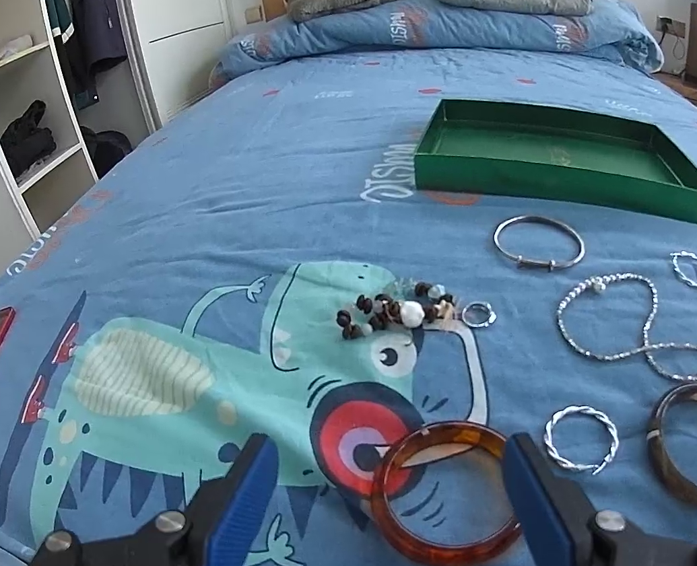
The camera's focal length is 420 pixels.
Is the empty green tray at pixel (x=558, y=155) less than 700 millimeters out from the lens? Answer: yep
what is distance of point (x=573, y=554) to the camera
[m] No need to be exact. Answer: about 0.06 meters
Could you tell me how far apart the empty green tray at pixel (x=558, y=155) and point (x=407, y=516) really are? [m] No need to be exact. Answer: about 0.41 meters
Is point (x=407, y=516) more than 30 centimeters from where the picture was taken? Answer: nope
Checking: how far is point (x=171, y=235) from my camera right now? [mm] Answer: about 404 millimeters
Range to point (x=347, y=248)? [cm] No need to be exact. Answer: about 32 centimeters
